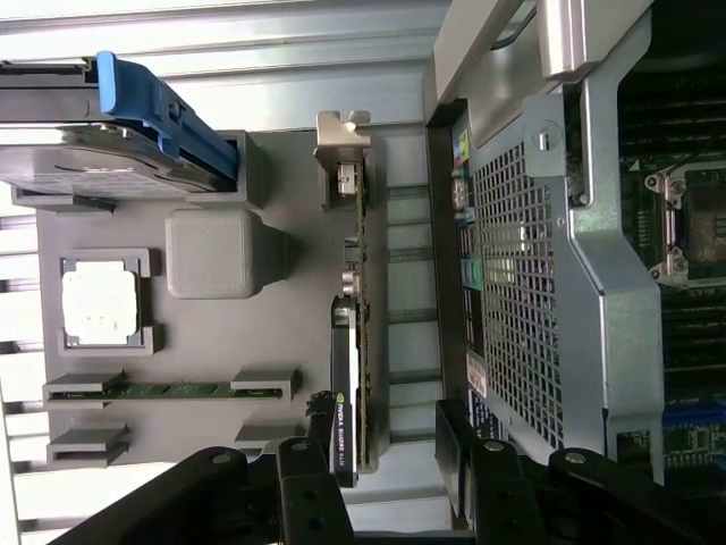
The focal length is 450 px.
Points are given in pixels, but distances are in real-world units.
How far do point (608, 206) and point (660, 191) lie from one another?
0.173m

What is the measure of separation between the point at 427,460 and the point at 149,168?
241 millimetres

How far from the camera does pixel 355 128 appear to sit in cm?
16.2

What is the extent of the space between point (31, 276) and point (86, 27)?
0.532 ft

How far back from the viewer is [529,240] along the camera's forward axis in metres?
0.166

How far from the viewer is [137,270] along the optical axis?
26.9cm

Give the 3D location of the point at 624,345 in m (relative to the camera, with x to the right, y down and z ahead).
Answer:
(0.072, 0.019, 0.121)

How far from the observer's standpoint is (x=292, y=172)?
0.281m

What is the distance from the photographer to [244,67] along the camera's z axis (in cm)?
28.0

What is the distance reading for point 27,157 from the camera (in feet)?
0.487

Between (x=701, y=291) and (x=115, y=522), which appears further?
(x=701, y=291)

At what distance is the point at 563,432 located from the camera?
0.489ft

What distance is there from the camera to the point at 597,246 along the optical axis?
13.1 centimetres

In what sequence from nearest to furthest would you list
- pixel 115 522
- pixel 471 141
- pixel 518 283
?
pixel 115 522
pixel 518 283
pixel 471 141

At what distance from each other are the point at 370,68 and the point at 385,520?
11.64 inches

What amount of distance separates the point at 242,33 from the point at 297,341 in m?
0.197

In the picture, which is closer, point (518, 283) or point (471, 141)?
point (518, 283)

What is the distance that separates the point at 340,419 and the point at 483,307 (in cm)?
9.3

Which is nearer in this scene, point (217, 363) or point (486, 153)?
point (486, 153)

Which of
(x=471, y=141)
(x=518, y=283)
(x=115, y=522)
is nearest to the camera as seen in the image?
(x=115, y=522)

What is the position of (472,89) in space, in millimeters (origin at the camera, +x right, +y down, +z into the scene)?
(55, -93, 219)

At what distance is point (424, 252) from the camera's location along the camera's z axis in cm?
28.9

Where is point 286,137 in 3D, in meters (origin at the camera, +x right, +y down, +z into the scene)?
(-0.047, -0.088, 0.280)
